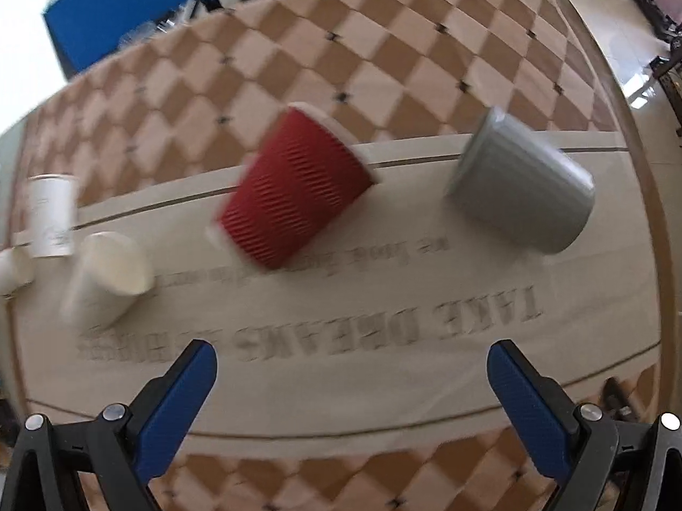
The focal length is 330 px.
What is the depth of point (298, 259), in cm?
27.9
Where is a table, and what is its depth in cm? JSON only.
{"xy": [402, 43], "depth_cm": 30.6}
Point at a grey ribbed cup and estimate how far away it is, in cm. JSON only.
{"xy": [523, 188], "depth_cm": 20.1}
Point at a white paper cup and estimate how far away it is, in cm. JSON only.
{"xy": [106, 276], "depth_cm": 22.1}
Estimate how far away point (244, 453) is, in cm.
25.7
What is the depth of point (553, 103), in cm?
28.7
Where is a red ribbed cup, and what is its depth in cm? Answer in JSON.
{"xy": [297, 191], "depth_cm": 21.4}
